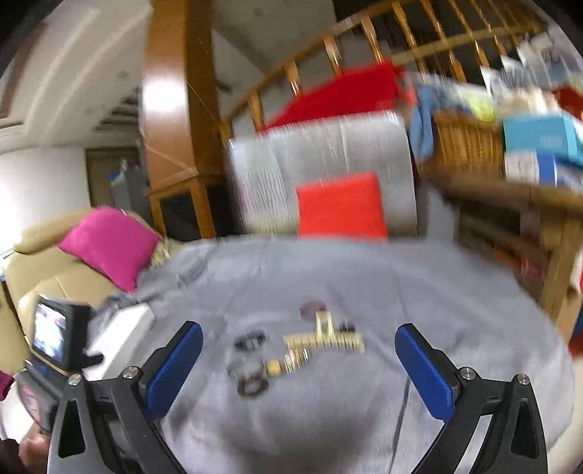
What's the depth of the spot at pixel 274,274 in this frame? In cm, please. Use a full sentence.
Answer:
From where the picture was taken, the spot at pixel 274,274 is about 74.0 cm away.
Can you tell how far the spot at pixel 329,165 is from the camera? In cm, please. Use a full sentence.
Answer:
The distance from the camera to the spot at pixel 329,165 is 113.0 cm.
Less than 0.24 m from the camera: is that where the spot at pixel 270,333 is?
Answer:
no
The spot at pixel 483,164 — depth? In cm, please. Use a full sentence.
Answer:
From where the picture was taken, the spot at pixel 483,164 is about 53.2 cm away.
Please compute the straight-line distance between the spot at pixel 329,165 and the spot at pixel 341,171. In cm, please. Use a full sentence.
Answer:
Measured in 3D, the distance from the spot at pixel 329,165 to the spot at pixel 341,171 is 6.7 cm.
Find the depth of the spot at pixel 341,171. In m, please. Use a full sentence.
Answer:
From the lens, the spot at pixel 341,171 is about 1.121 m away.
